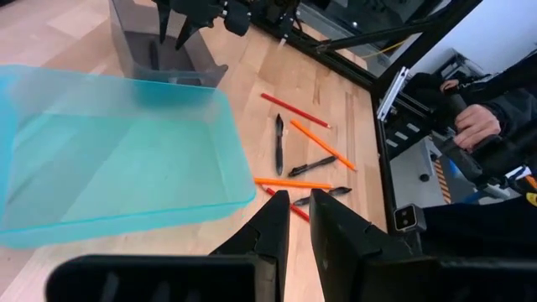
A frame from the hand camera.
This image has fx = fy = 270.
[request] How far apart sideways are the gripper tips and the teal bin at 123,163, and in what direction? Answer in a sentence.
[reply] The left/right displacement of the teal bin at 123,163 relative to the tool tip is 20.3 centimeters left.
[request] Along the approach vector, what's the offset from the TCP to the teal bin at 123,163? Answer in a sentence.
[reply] The teal bin at 123,163 lies ahead of the gripper tips, along the gripper axis, by 22.9 centimeters.
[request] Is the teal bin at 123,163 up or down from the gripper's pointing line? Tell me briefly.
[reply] It's down.
